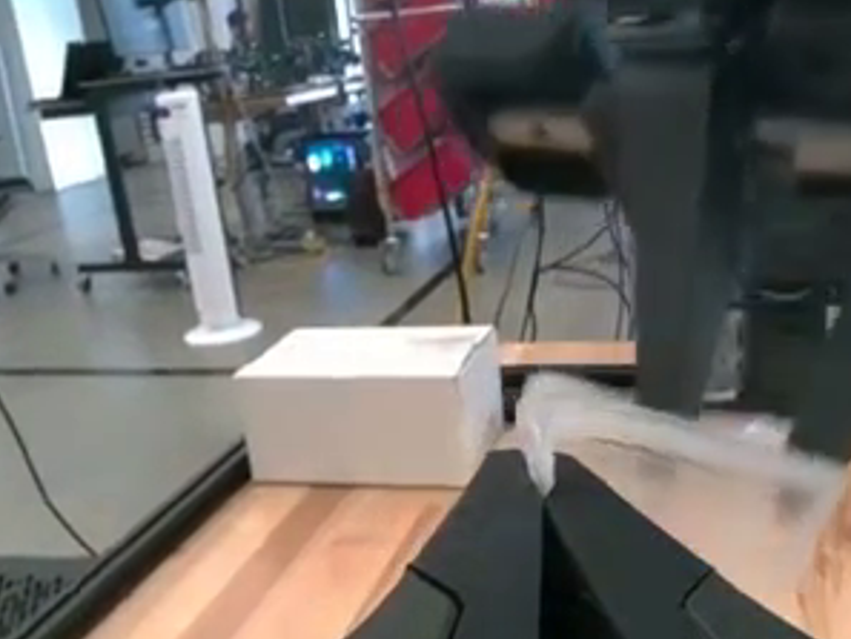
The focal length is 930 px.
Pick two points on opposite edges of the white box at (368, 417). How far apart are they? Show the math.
Actual span ≈ 11.1 cm
Opposite edges: (368, 328), (368, 482)
Span in the image = 482 − 328 = 154 px
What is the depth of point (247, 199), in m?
4.299
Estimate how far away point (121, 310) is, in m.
4.025
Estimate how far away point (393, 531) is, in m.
0.560
